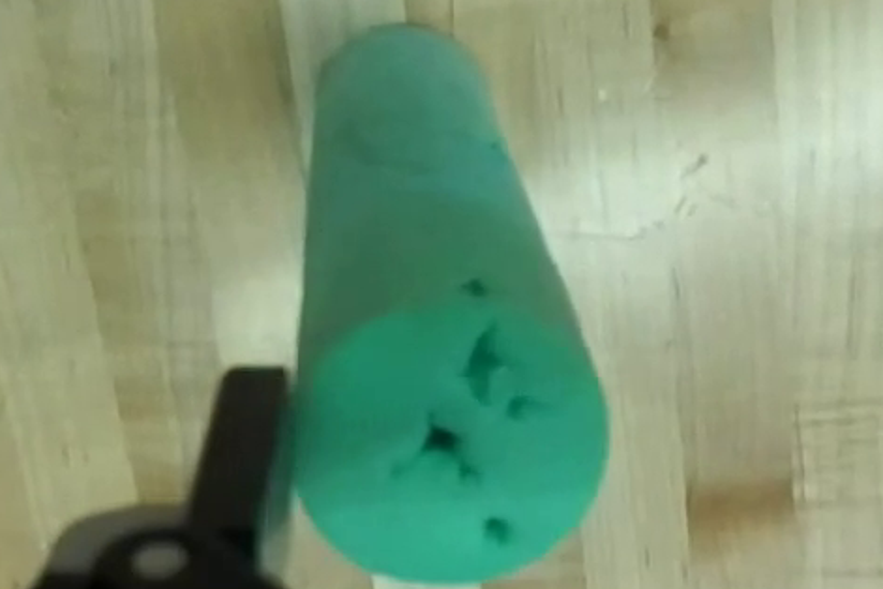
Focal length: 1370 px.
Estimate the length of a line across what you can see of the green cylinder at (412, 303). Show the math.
Physical size: about 3.5 cm
Opposite edges: (303, 298), (573, 312)
Size in the image = sqrt((573 - 303)^2 + (312 - 298)^2) = 270 px
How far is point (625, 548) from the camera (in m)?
0.346
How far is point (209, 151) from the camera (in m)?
0.308
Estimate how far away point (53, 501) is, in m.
0.337
